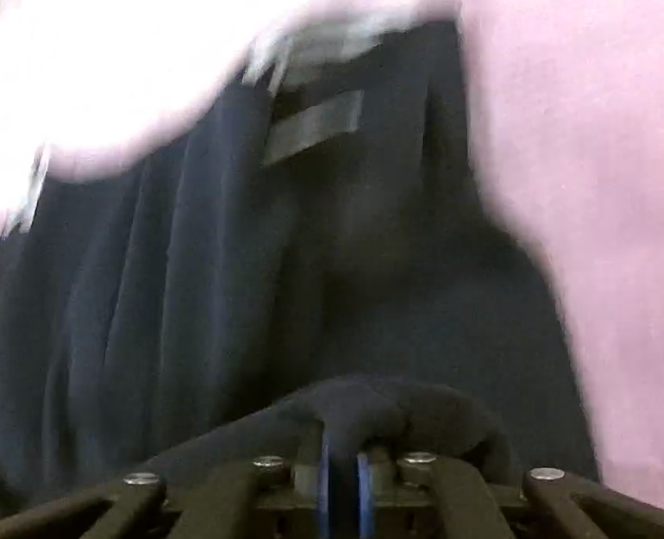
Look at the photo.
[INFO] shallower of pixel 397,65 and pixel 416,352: pixel 416,352
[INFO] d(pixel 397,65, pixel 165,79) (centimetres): 32.2
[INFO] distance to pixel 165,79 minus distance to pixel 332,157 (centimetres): 25.4
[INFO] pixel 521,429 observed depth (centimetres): 25.6
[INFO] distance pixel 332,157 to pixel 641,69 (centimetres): 22.2
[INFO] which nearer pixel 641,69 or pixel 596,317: pixel 596,317
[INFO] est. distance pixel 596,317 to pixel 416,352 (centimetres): 9.6
